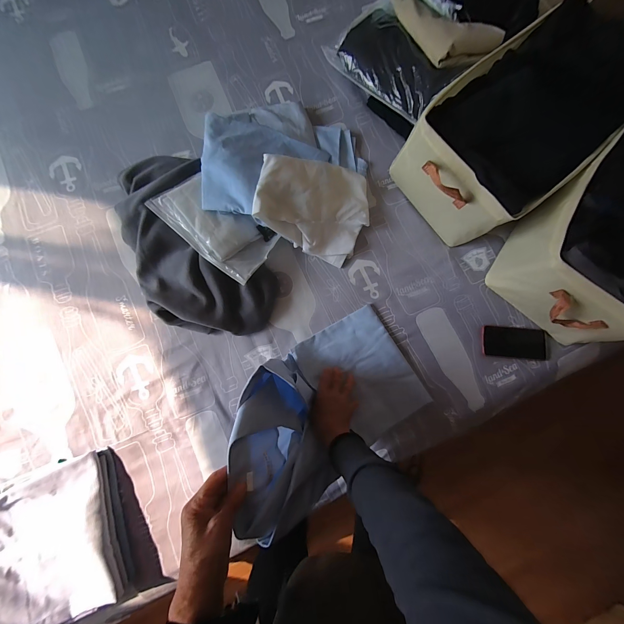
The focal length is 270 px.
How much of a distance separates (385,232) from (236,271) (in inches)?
15.55

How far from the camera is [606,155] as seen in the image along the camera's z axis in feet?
1.843

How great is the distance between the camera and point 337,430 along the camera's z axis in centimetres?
54.4

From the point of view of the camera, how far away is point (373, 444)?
62.9 centimetres

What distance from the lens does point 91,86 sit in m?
0.767

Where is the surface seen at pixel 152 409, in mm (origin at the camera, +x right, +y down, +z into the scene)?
(-373, 228, 643)

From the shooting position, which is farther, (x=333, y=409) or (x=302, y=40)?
(x=302, y=40)

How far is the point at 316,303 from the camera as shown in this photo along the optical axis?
2.292ft

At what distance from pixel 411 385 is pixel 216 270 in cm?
53.6

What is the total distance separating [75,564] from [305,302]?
0.724 metres

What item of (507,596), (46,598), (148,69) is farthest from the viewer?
(148,69)

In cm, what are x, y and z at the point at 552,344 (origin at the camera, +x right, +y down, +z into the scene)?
(61.8, 8.3, 70.5)

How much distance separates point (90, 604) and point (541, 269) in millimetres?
1121

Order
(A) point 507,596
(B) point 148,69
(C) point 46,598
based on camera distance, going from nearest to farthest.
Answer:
1. (A) point 507,596
2. (C) point 46,598
3. (B) point 148,69

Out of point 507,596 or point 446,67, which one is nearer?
point 507,596

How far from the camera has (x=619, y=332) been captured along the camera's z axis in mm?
551

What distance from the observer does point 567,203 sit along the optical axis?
55.8cm

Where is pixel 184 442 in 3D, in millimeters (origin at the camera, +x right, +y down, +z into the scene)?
(-295, 302, 636)

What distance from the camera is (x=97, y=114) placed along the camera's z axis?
75.9 centimetres

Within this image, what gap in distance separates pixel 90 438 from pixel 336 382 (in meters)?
0.574

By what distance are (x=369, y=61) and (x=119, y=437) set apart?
1.102 meters

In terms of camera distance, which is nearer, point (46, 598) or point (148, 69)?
point (46, 598)

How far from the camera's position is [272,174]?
2.001 feet
